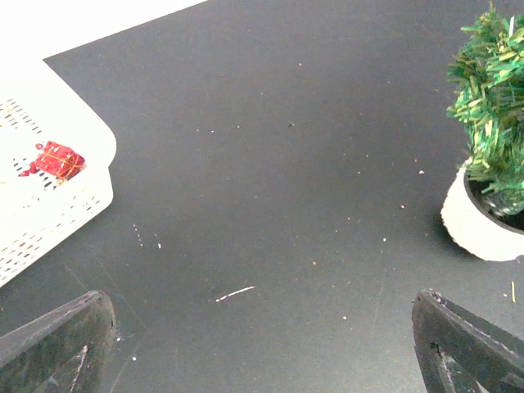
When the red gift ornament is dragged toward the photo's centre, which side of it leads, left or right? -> right
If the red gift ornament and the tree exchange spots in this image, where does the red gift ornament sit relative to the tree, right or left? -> right
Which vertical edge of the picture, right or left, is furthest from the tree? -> left
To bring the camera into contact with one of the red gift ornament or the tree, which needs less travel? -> the tree
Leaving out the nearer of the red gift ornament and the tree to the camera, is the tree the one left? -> no
